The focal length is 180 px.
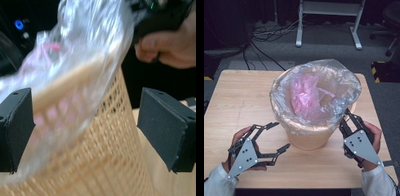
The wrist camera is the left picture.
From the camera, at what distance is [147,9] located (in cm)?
23.2

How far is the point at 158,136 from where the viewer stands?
94 mm

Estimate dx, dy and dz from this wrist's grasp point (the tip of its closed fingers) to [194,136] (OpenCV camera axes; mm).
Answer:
(45, 8, -37)

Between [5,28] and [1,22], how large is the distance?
4.7 centimetres

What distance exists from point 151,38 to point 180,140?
18.6 centimetres

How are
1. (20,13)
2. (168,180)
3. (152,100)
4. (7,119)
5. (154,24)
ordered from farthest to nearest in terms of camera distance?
1. (20,13)
2. (168,180)
3. (154,24)
4. (152,100)
5. (7,119)

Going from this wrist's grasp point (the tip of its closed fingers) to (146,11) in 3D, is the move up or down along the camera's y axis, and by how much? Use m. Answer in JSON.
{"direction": "up", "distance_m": 0.114}

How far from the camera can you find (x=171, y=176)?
1.092ft

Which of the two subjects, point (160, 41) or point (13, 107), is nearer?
point (13, 107)

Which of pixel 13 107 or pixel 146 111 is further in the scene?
pixel 146 111

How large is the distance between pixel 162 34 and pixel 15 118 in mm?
218

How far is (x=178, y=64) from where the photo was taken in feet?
0.912

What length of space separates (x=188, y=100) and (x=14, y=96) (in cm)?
51.4

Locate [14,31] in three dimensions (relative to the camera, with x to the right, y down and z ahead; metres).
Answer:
(-0.689, -0.552, 1.376)

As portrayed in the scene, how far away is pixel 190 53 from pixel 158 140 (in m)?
0.210

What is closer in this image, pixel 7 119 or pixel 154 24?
pixel 7 119

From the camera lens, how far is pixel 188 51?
0.852 ft

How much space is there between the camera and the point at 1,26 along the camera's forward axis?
1340 millimetres

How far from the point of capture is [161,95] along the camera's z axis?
99 millimetres

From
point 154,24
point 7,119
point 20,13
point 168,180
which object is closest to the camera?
point 7,119

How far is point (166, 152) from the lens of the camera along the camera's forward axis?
0.088m

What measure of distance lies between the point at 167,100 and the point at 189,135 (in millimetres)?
22

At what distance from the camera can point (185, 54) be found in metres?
0.262

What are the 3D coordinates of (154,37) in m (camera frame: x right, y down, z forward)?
(0.070, -0.076, 0.236)

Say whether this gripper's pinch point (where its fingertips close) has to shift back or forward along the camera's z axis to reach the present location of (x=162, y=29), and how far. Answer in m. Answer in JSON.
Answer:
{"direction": "forward", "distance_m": 0.121}

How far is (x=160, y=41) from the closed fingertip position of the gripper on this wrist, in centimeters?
17.0

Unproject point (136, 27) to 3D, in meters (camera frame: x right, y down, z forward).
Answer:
(0.047, -0.087, 0.227)
